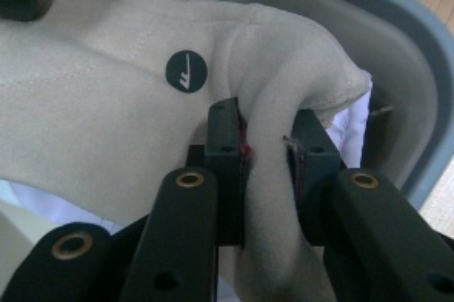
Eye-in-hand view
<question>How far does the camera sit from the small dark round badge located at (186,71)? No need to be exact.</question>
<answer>Somewhere near 11 cm.</answer>
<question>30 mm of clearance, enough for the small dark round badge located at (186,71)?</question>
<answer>yes</answer>
